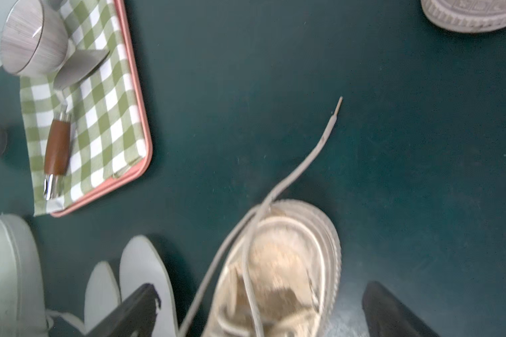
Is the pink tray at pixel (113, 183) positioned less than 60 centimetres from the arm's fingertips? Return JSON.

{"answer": true}

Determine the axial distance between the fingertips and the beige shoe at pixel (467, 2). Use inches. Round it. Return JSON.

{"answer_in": 5}

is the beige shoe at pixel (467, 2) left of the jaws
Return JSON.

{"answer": false}

